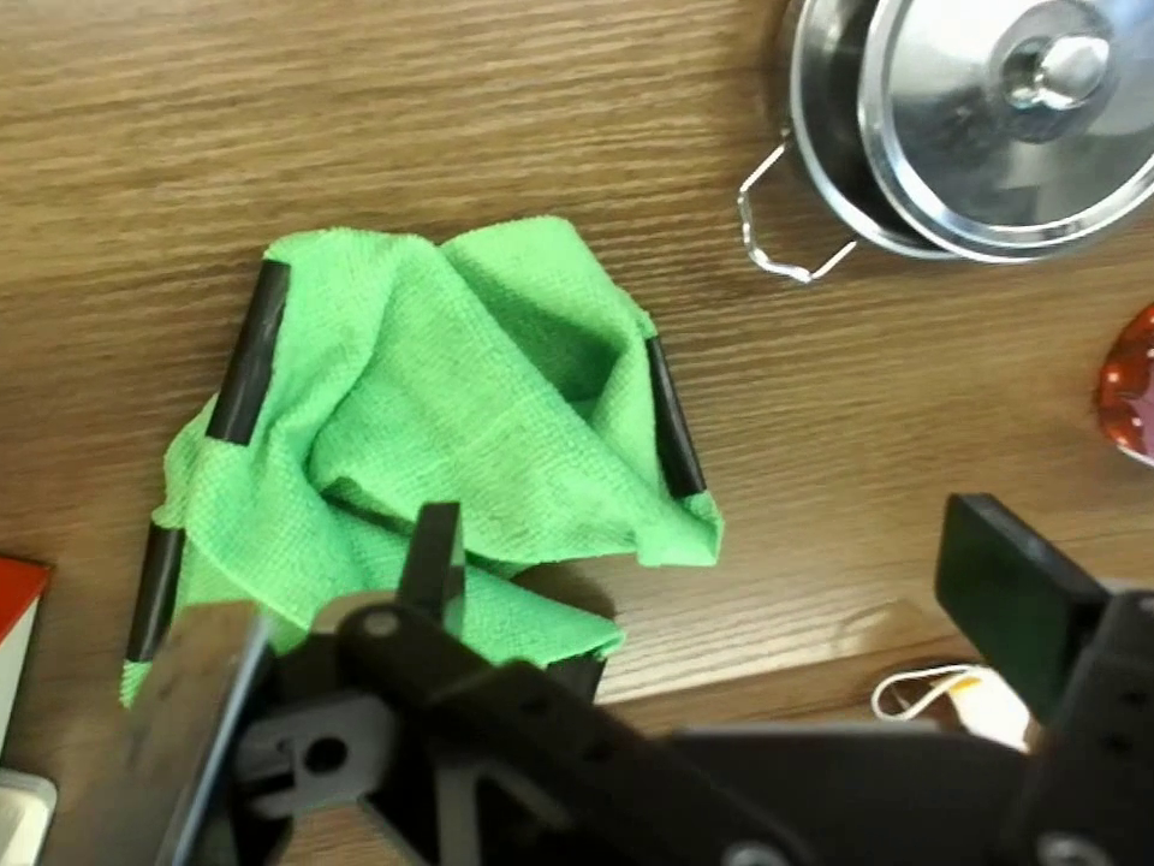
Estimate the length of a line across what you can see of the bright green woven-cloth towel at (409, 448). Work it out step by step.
Real span ≈ 14.1 cm
Endpoints: (165, 462), (654, 434)
Span in pixels = √((654 − 165)² + (462 − 434)²) = 490 px
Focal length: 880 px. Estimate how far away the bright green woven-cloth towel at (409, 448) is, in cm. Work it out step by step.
Distance = focal length × real span ÷ span in pixels = 880 × 14.1 ÷ 490 = 25.3 cm
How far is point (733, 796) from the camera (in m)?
0.077
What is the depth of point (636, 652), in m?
0.312
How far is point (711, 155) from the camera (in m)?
0.256
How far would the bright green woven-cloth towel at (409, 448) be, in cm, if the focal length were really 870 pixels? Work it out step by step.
Distance = focal length × real span ÷ span in pixels = 870 × 14.1 ÷ 490 = 25.0 cm
